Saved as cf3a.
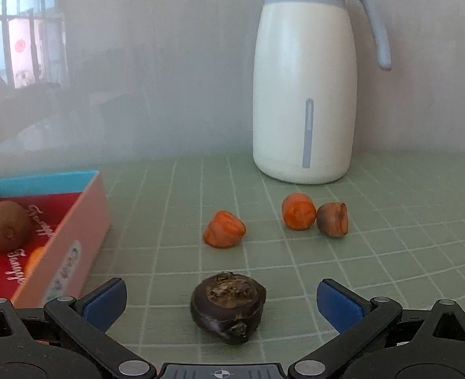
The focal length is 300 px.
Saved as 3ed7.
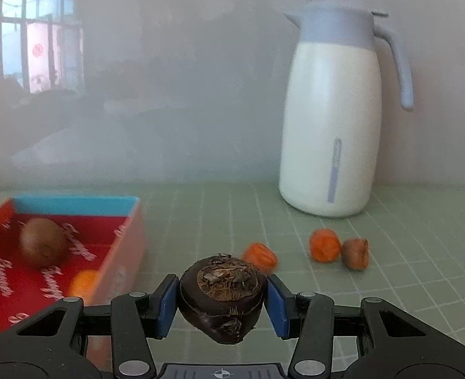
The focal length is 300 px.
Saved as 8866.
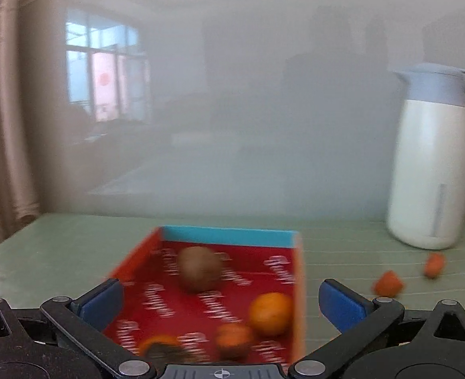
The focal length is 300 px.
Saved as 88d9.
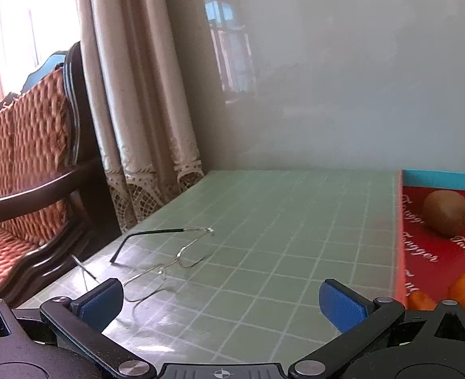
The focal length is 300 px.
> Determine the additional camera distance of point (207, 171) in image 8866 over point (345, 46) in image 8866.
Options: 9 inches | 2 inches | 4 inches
4 inches
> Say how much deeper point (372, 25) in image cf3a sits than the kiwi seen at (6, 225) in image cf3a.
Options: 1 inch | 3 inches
3 inches
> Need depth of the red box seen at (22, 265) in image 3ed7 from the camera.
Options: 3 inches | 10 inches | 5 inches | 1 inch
10 inches
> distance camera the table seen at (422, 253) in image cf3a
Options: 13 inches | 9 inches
9 inches
